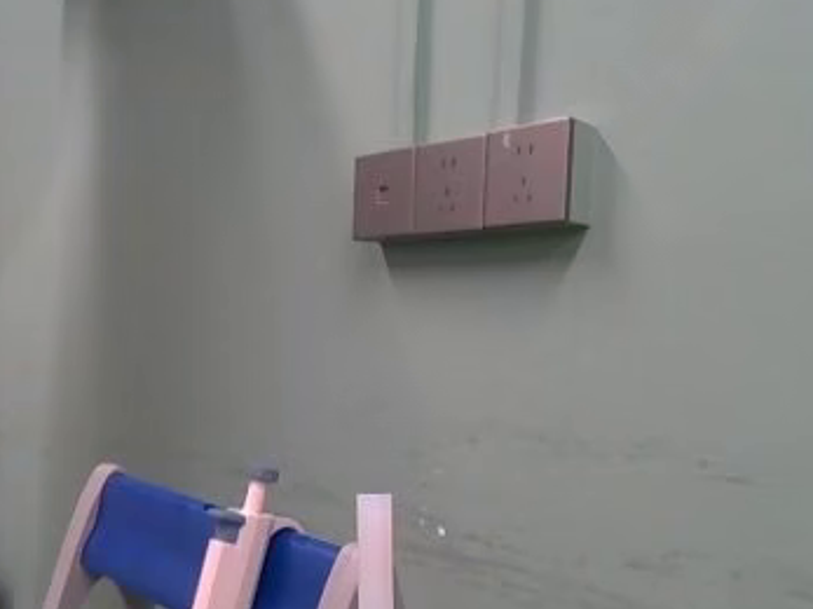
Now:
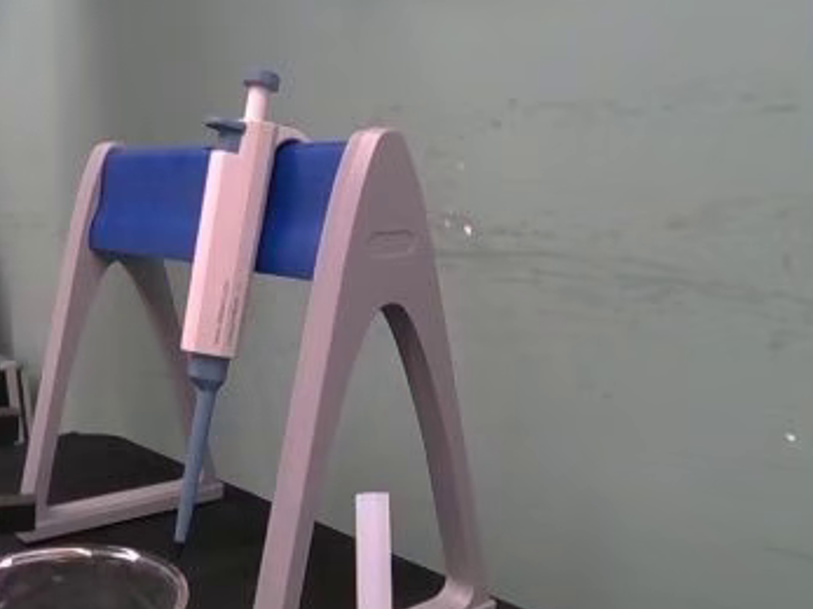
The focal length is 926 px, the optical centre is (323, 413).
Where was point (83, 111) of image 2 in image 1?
[83, 355]
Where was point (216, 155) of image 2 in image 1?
[215, 545]
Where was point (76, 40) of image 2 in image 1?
[82, 282]
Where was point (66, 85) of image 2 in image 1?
[68, 319]
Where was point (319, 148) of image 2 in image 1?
[312, 546]
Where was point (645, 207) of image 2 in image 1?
[608, 544]
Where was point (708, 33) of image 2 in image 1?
[668, 401]
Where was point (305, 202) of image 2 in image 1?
[294, 594]
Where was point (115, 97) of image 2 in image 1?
[114, 340]
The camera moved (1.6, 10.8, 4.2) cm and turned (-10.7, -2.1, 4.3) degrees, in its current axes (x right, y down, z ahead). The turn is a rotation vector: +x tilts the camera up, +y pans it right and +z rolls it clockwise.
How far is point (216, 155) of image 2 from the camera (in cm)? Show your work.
In image 1: (215, 545)
Lens distortion: small
Corrected for the turn = (215, 545) rotated by (10.7, 2.1, -4.3) degrees = (254, 377)
Parallax in y = 377 − 155 = 222 px
Pixels from centre = 377 − 413 = -36 px
Depth = (focal length × move down − pixels from centre × move ahead) / parallax = (926 × 10.8 − (-36) × 4.2) / 222 = (10000.8 − (-151.2)) / 222 = 10152 / 222 = 45.7 cm
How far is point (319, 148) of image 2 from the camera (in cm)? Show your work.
In image 1: (312, 546)
Lens distortion: small
Corrected for the turn = (312, 546) rotated by (10.7, 2.1, -4.3) degrees = (349, 371)
Parallax in y = 371 − 148 = 223 px
Pixels from centre = 371 − 413 = -42 px
Depth = (focal length × move down − pixels from centre × move ahead) / parallax = (926 × 10.8 − (-42) × 4.2) / 223 = (10000.8 − (-176.4)) / 223 = 10177.2 / 223 = 45.6 cm
